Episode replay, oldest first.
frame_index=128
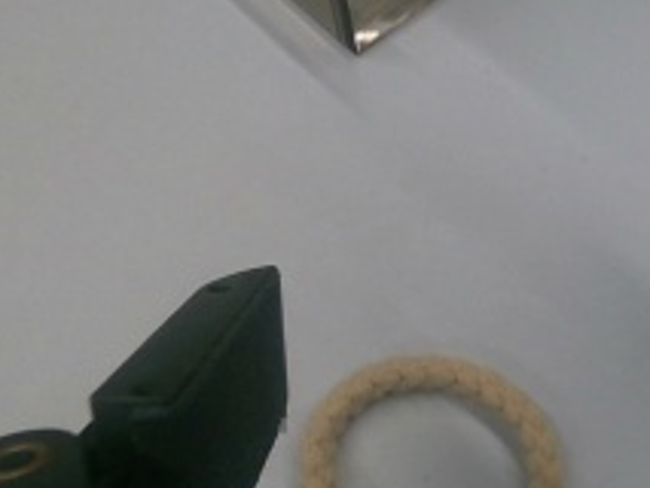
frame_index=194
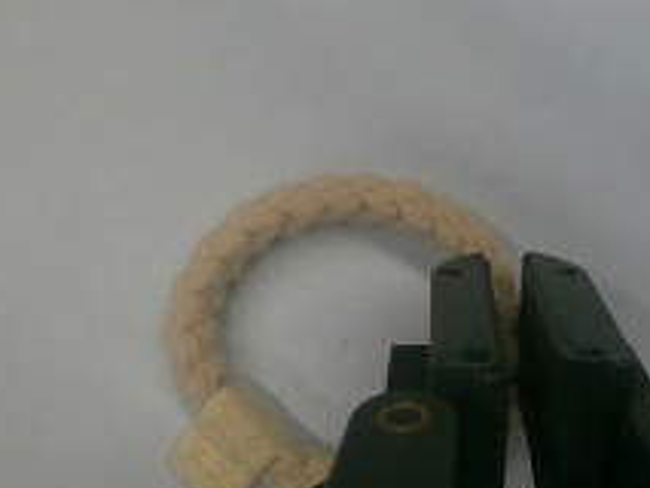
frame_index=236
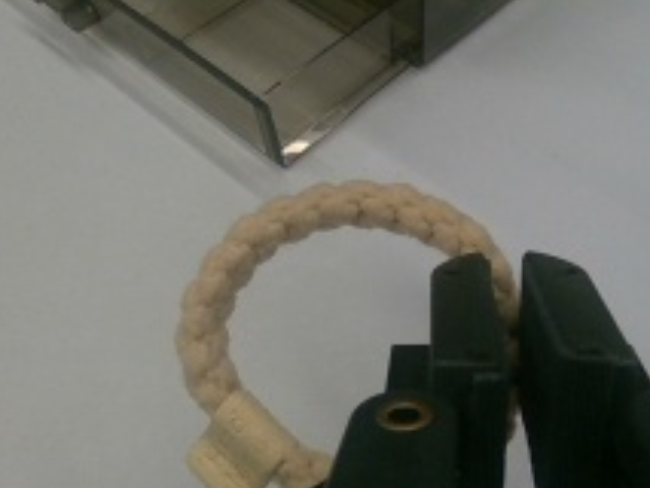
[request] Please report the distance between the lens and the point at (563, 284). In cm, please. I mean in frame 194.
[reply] about 8.3cm
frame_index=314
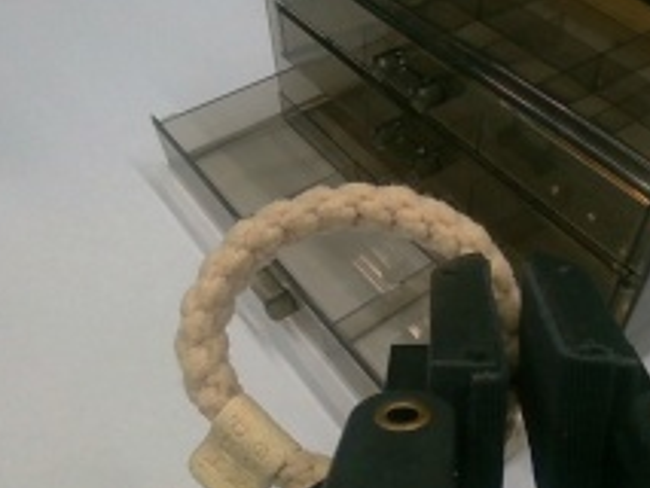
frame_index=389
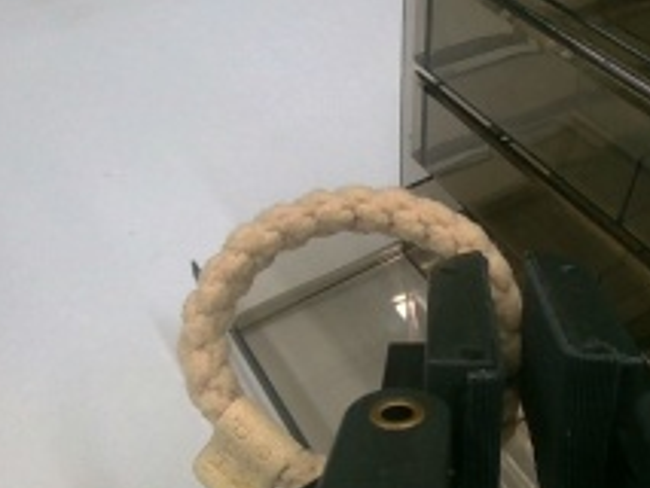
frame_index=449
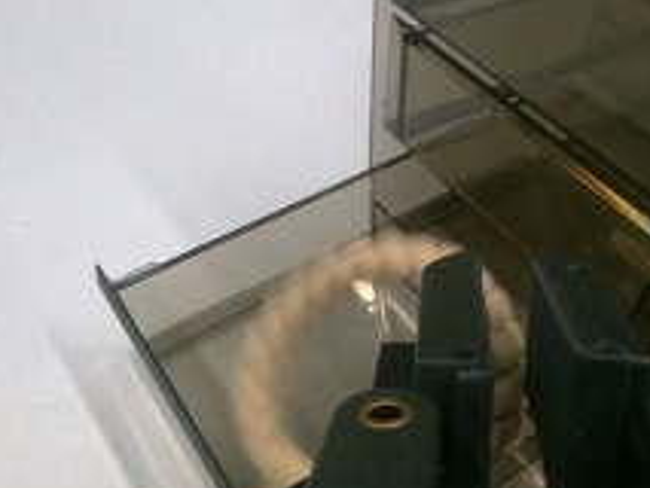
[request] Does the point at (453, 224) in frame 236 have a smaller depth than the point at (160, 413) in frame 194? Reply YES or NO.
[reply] YES
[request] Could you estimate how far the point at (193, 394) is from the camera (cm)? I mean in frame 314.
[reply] about 9.8cm
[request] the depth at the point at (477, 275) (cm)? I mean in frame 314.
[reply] about 8.7cm
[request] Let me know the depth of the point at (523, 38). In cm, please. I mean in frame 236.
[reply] about 27.2cm
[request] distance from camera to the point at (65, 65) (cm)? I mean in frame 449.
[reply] about 25.7cm
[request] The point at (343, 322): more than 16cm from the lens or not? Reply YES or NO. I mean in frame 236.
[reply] YES
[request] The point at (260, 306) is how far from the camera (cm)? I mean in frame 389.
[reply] about 21.7cm
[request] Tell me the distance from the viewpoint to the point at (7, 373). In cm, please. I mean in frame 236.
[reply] about 20.4cm
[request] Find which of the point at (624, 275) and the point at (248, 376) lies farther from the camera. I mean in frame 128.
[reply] the point at (624, 275)
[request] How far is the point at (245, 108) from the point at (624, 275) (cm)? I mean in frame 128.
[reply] about 11.8cm
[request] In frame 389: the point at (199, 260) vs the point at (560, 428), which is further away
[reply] the point at (199, 260)
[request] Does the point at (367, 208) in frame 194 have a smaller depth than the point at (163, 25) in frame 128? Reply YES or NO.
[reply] YES
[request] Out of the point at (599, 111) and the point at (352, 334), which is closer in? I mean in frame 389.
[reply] the point at (599, 111)
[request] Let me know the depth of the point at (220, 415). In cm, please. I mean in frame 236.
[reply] about 9.5cm
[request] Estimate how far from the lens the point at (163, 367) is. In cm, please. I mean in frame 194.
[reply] about 11.8cm
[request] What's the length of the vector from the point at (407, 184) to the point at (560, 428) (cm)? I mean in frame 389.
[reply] about 15.2cm
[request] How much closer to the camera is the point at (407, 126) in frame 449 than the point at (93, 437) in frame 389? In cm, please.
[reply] 3.5cm
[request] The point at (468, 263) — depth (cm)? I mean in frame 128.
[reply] about 17.0cm
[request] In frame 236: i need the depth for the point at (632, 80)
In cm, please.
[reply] about 25.4cm
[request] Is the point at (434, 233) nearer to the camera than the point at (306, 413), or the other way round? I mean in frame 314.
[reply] the point at (434, 233)
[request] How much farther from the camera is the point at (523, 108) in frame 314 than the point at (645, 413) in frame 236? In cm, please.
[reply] 15.0cm
